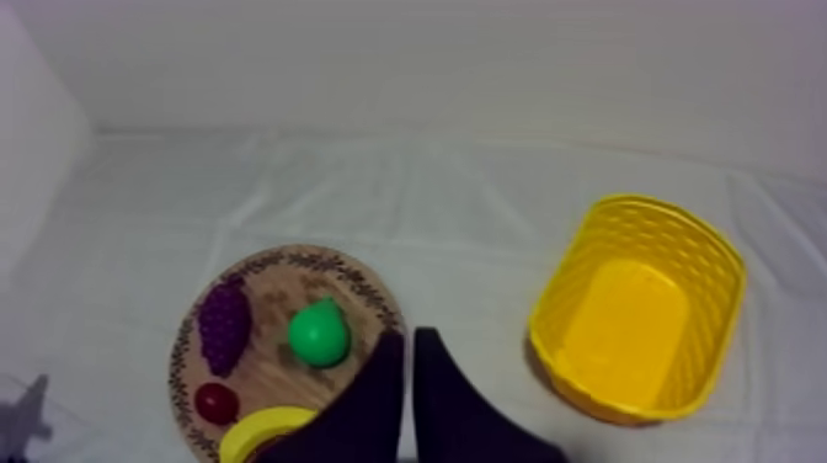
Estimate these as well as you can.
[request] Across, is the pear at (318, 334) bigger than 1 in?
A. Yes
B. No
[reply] A. Yes
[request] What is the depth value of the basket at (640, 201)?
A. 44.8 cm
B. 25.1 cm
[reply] A. 44.8 cm
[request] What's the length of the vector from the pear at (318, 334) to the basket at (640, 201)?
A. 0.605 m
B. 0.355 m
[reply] B. 0.355 m
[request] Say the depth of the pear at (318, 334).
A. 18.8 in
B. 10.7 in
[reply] A. 18.8 in
